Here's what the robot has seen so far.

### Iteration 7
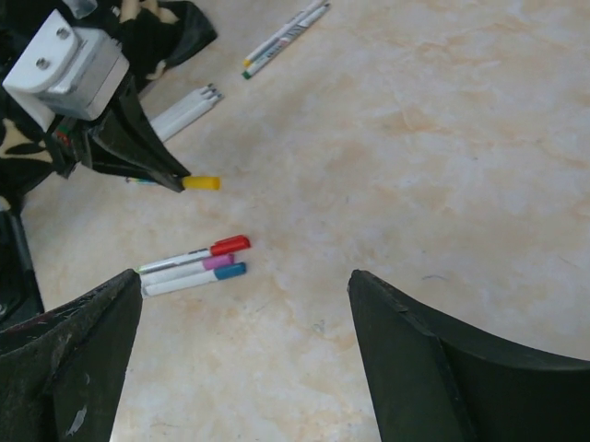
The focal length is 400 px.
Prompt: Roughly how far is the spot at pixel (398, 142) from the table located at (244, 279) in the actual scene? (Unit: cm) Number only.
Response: 19.4

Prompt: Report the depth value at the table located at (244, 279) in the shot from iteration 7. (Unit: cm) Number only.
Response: 38.3


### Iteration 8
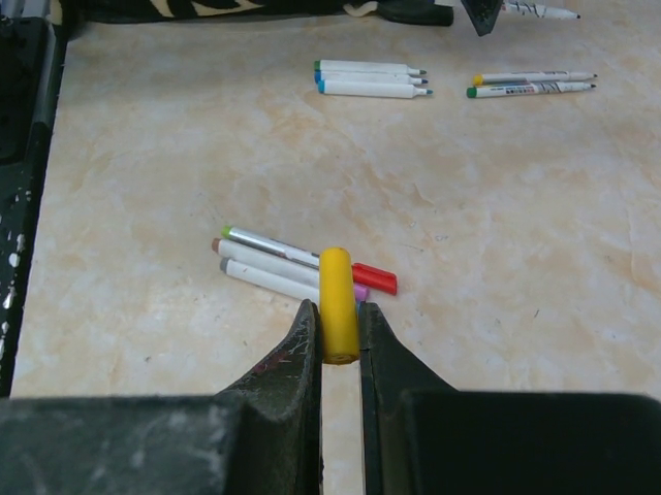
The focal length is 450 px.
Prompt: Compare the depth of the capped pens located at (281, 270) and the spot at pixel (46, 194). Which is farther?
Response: spot at pixel (46, 194)

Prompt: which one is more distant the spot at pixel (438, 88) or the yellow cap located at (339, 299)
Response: spot at pixel (438, 88)

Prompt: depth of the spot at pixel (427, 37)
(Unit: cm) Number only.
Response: 48.2

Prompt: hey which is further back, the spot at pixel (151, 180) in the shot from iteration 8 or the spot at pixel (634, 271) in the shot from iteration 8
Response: spot at pixel (151, 180) in the shot from iteration 8


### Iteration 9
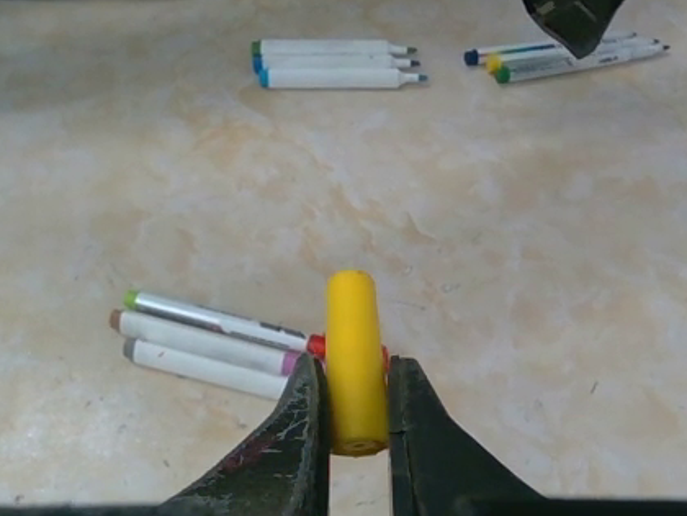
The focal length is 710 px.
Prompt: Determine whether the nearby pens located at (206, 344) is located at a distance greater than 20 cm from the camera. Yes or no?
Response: Yes


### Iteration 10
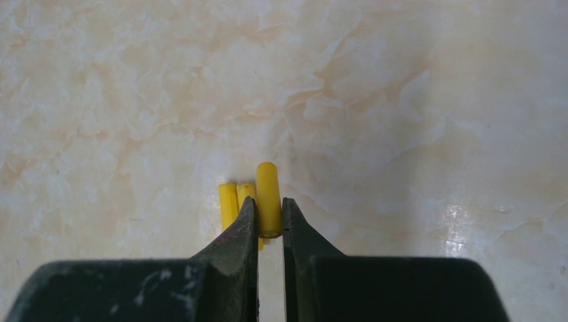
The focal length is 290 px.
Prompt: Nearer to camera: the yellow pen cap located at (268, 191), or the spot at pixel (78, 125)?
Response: yellow pen cap located at (268, 191)

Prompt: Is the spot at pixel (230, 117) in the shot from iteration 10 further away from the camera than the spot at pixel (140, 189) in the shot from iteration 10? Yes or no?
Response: No


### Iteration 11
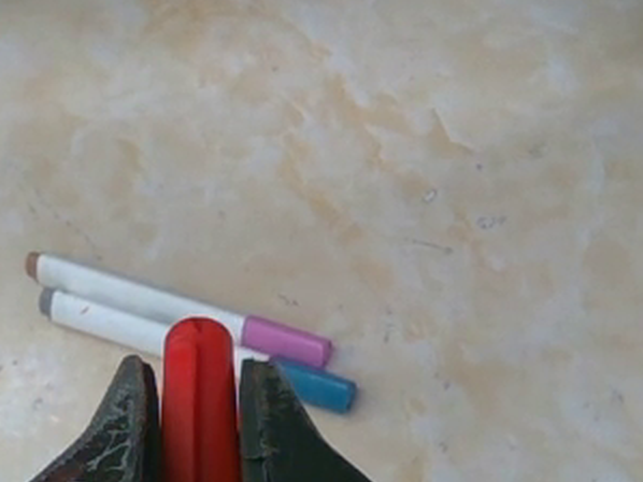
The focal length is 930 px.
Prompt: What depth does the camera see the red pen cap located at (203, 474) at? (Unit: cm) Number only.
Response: 11.5

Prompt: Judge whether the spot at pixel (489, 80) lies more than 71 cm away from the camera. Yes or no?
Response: No

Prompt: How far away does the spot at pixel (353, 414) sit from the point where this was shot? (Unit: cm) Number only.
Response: 31.8


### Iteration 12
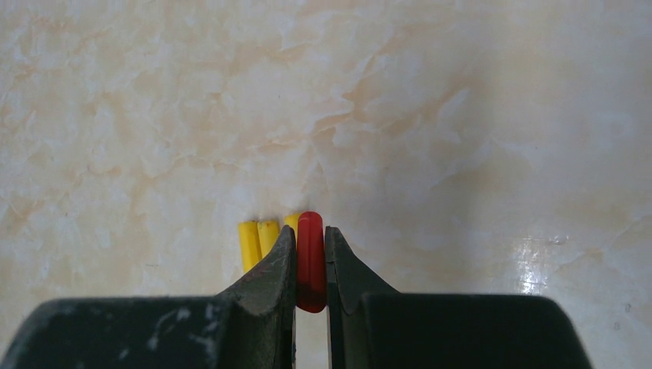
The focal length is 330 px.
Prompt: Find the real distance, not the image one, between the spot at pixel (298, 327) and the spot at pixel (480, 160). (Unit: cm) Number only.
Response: 13.0

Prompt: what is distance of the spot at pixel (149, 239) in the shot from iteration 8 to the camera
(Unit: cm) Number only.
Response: 35.6

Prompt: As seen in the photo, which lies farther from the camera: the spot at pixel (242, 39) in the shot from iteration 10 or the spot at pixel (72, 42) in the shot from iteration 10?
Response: spot at pixel (72, 42) in the shot from iteration 10

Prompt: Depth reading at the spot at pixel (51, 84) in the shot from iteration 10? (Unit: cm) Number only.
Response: 26.6

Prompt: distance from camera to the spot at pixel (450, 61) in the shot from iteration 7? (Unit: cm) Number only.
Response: 39.4

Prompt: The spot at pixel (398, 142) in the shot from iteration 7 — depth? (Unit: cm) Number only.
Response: 38.0

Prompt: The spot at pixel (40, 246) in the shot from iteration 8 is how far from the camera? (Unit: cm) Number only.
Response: 35.4

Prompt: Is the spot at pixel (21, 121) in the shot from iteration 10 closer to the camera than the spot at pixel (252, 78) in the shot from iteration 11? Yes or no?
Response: Yes

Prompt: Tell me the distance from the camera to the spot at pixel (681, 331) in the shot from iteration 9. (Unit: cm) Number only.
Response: 36.5

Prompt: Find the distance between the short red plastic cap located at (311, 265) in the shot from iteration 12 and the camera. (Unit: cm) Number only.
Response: 11.9

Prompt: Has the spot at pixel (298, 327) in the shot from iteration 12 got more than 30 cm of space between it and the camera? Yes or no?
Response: No

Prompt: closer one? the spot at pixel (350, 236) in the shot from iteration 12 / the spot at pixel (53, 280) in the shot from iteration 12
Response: spot at pixel (350, 236) in the shot from iteration 12

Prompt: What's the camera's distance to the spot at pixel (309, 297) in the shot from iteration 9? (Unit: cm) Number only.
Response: 38.0

